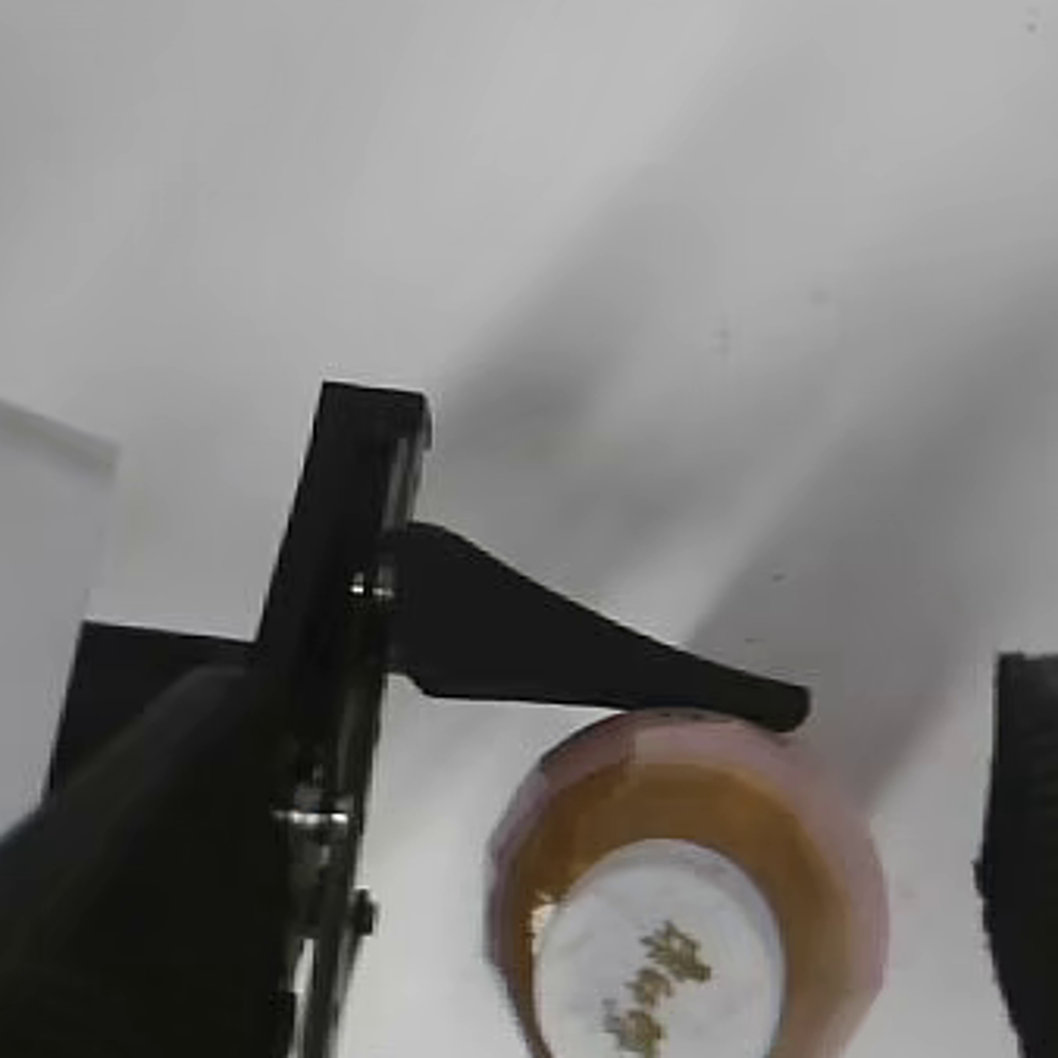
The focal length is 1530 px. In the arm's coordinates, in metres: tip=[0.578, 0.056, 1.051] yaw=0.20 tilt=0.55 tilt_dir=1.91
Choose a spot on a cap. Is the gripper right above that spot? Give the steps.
Cap: at (658, 971)
Spot straight below the gripper: (689, 704)
Error right in the picture ≈ -0.003 m
Error up in the picture ≈ -0.028 m
Picture right, in the arm's axes = (cos(yaw), sin(yaw)) = (cos(0.20), sin(0.20)) = (0.980, 0.199)
Picture up, in the arm's axes = (-sin(yaw), cos(yaw)) = (-0.199, 0.980)
Move = error right × picture right + error up × picture up = -0.003 × (0.980, 0.199) + (-0.028) × (-0.199, 0.980) = (0.003, -0.028) m
Target = tip + move = (0.578, 0.056) + (0.003, -0.028) = (0.581, 0.028) m
Length of the move = √(0.003² + (-0.028)²) = 0.028 m
Lined up (within 0.02 m)? 0.028 ≥ 0.02, so no
